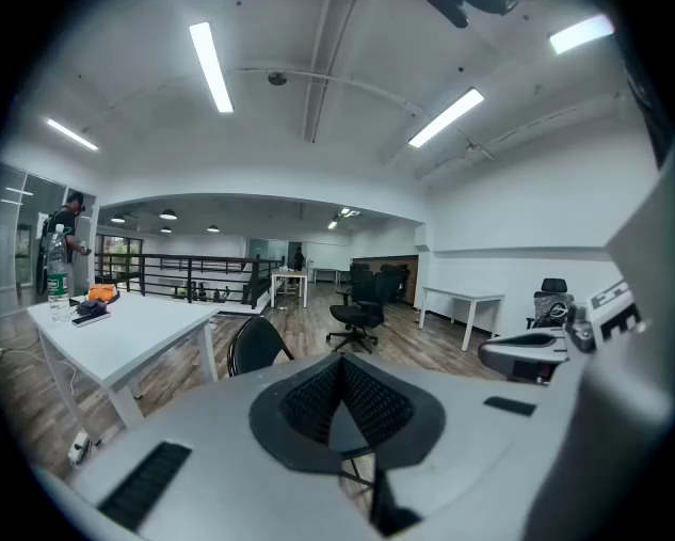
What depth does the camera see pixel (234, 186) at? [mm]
2509 mm from the camera.

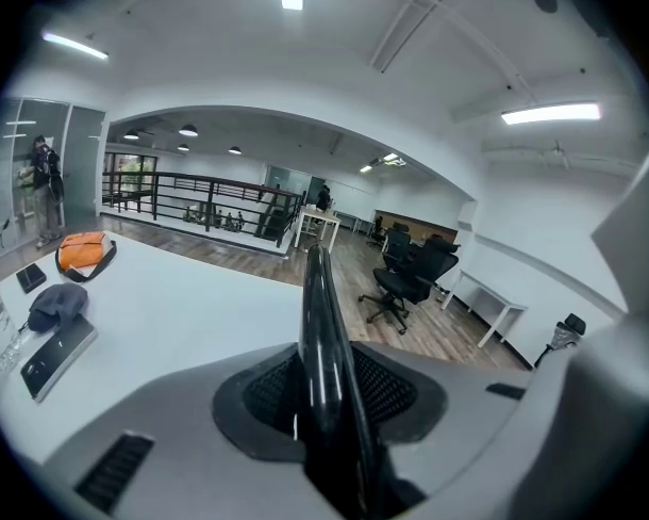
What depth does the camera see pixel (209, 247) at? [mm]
2153 mm from the camera.

